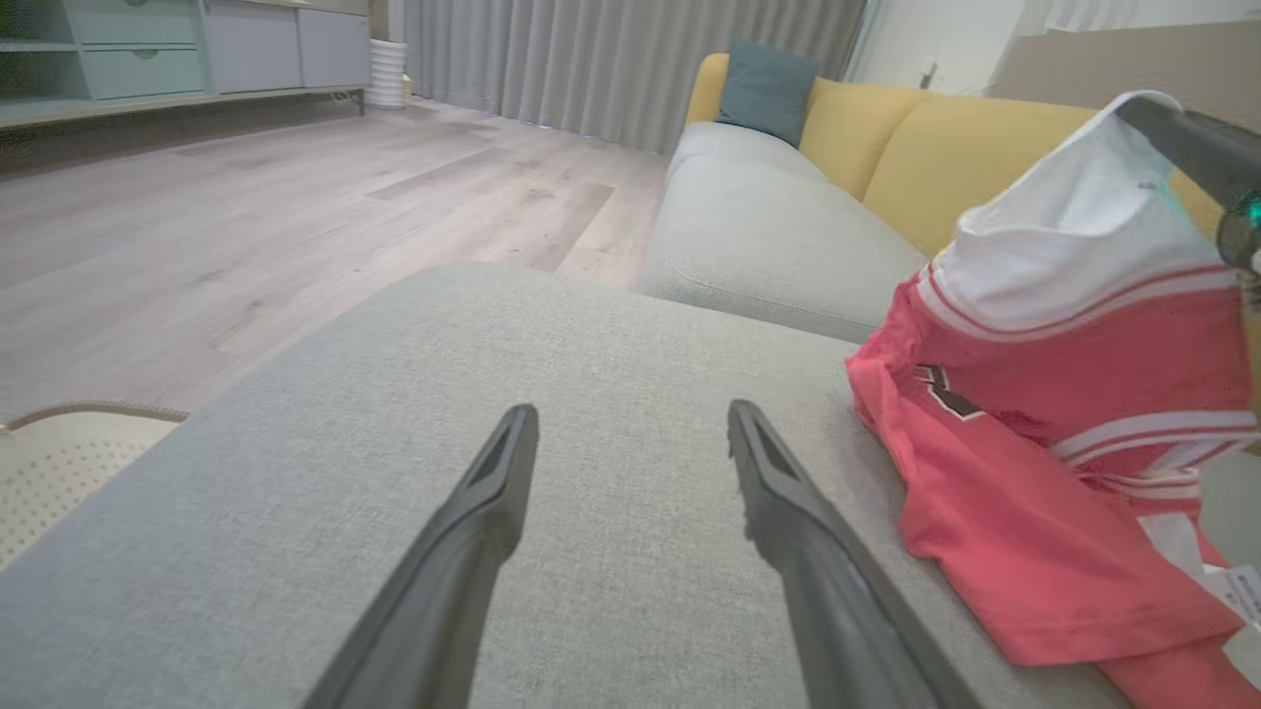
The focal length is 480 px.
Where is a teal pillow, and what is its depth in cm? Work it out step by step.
Pixel: (768, 87)
Edges: (726, 82), (806, 102)
Size in pixels = √((806 − 726)² + (102 − 82)²) = 82 px
Physical size ≈ 41.6 cm
Depth = focal length × physical size ÷ size in pixels = 480 × 41.6 ÷ 82 = 243.5 cm
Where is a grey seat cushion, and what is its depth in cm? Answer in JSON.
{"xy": [185, 597], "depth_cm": 18.0}
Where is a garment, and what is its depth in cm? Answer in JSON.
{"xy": [1048, 372], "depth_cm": 27.3}
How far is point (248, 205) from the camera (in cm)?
135.4
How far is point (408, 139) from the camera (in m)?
2.343
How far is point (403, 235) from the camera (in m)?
1.389
